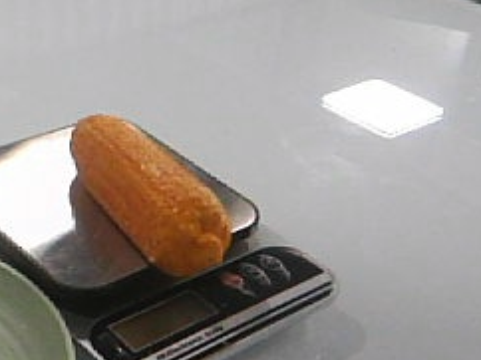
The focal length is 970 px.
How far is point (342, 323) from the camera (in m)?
0.524
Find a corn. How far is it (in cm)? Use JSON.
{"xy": [152, 195], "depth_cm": 47.6}
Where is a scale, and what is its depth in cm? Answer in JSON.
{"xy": [156, 327], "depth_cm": 47.1}
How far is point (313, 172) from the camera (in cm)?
65.8
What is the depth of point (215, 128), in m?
0.701
